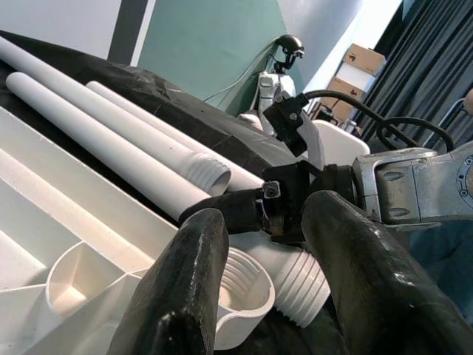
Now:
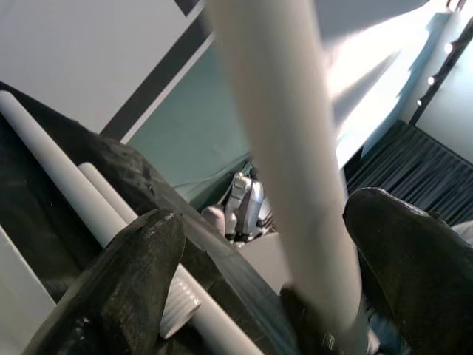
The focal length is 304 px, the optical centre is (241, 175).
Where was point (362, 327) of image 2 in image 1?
moved
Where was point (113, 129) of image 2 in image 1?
[119, 56]
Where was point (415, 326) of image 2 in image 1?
on the gripper
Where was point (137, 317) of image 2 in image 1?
on the gripper
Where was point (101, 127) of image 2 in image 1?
[108, 57]
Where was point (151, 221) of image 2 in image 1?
on the gripper
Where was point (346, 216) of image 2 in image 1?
on the gripper
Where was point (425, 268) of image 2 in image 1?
on the gripper
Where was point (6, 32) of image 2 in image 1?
out of view
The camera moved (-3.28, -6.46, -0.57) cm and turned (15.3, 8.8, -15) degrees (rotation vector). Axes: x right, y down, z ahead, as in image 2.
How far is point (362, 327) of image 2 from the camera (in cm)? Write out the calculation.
Match in image 1: it moved, so can't triangulate
Depth ≈ 12.7 cm
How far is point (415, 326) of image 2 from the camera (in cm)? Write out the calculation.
Match in image 1: it moves with the camera, so can't triangulate
Depth ≈ 6.9 cm
